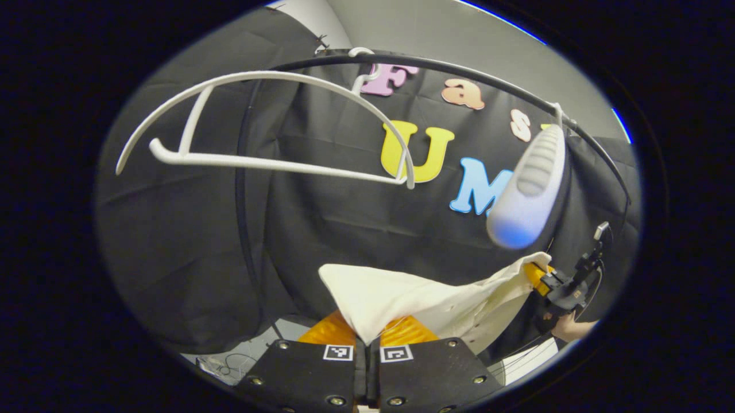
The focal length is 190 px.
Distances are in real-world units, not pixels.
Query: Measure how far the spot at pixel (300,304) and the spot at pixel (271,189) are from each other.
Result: Approx. 894 mm
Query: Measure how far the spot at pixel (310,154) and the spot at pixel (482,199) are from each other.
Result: Approx. 896 mm
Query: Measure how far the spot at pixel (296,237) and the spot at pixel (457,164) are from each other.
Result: Approx. 921 mm
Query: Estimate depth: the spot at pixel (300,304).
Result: Approx. 1052 mm
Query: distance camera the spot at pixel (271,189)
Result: Approx. 845 mm
